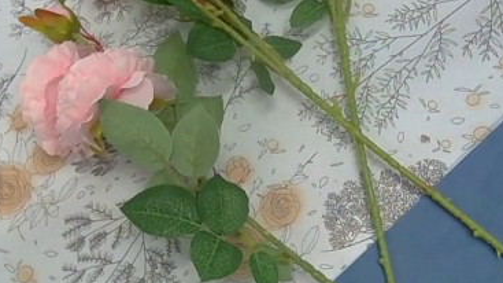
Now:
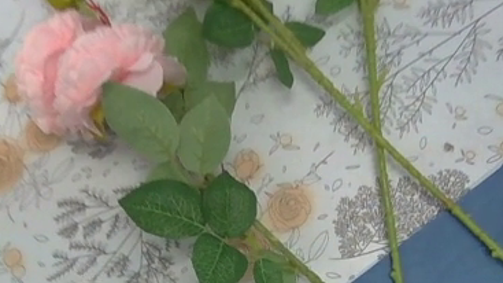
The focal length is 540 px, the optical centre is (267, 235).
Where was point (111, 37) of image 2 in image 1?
[104, 60]
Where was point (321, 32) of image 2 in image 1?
[298, 44]
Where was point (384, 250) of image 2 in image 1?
[372, 239]
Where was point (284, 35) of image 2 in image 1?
[263, 48]
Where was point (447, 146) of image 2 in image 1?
[423, 137]
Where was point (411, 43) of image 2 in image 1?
[382, 47]
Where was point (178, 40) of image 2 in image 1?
[167, 60]
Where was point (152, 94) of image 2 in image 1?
[145, 108]
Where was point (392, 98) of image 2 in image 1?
[369, 98]
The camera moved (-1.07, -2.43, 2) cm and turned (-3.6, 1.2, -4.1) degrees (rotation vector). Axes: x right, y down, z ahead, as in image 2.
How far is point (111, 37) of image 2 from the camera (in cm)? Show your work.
In image 1: (104, 60)
Lens distortion: small
Without the rotation = (104, 60) rotated by (3.6, -1.2, 4.1) degrees = (102, 8)
Disparity in y = 8 - 37 = -29 px
Pixels from centre = 8 - 235 = -227 px
Depth = (focal length * move down - pixels from centre * move ahead) / disparity = (540 * (-2.43) - (-227) * 2) / (-29) = (-1312.2 - (-454)) / (-29) = -858.2 / (-29) = 29.6 cm
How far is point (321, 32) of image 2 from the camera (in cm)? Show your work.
In image 1: (298, 44)
Lens distortion: small
Without the rotation = (298, 44) rotated by (3.6, -1.2, 4.1) degrees = (302, 8)
Disparity in y = 8 - 32 = -24 px
Pixels from centre = 8 - 235 = -227 px
Depth = (focal length * move down - pixels from centre * move ahead) / disparity = (540 * (-2.43) - (-227) * 2) / (-24) = (-1312.2 - (-454)) / (-24) = -858.2 / (-24) = 35.8 cm
